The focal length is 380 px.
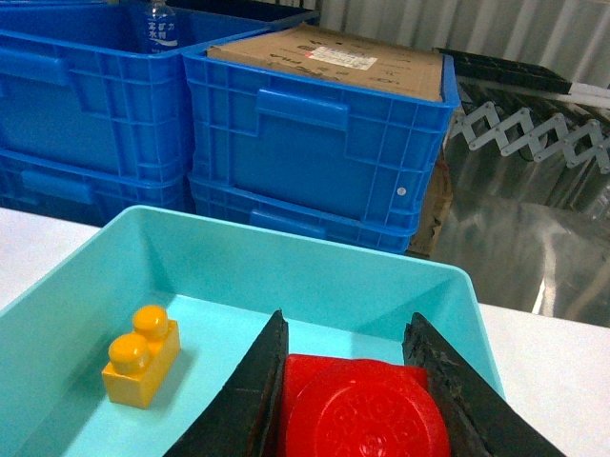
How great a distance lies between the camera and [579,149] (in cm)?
123.1

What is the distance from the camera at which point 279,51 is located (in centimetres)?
54.0

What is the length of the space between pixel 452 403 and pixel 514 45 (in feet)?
6.330

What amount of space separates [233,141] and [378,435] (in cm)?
45.1

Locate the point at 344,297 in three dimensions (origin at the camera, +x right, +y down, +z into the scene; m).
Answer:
(0.032, 0.057, 0.364)

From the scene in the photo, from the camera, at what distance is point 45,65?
1.377ft

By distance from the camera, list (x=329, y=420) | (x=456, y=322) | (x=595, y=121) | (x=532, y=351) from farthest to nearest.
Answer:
(x=595, y=121) > (x=532, y=351) > (x=456, y=322) > (x=329, y=420)

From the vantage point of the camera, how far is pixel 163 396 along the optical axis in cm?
30.3

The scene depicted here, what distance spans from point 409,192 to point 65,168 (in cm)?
44.5

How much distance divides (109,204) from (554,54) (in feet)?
5.995

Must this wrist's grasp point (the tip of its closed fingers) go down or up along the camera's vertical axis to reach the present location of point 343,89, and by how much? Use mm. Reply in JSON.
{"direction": "up", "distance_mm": 179}

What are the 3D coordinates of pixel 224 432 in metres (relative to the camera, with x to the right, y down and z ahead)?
(-0.014, 0.032, 0.062)

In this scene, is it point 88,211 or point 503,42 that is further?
point 503,42

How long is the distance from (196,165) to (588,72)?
1.813 m

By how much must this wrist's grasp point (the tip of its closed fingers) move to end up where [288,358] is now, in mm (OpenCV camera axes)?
(-14, 4, -16)

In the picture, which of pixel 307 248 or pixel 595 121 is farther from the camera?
pixel 595 121

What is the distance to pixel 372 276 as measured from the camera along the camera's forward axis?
34.8 centimetres

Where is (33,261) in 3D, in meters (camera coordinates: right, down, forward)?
(-0.308, 0.027, 0.425)

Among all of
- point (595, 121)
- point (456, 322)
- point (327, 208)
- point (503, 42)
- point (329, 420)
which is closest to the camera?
point (329, 420)

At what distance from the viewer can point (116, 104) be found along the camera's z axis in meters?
0.445

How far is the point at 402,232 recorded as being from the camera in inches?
18.57

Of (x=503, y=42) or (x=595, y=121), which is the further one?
(x=503, y=42)

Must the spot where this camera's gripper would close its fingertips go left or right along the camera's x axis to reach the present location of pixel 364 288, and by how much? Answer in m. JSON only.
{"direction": "right", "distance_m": 0.041}

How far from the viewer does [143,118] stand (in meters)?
0.451

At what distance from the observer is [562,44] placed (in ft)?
5.141

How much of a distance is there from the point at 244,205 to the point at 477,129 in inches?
40.06

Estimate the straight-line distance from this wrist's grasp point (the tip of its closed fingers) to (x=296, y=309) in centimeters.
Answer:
28.5
